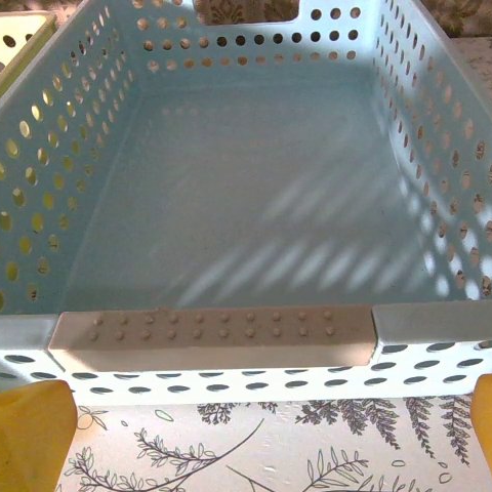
### Is the right half of the image free of the part of the yellow basket at pixel (6, 40)?
A. no
B. yes
B

### One statement says the yellow basket at pixel (6, 40) is right of the image centre; another says it is left. Which should be rejected, the second or the first?
A. the second
B. the first
B

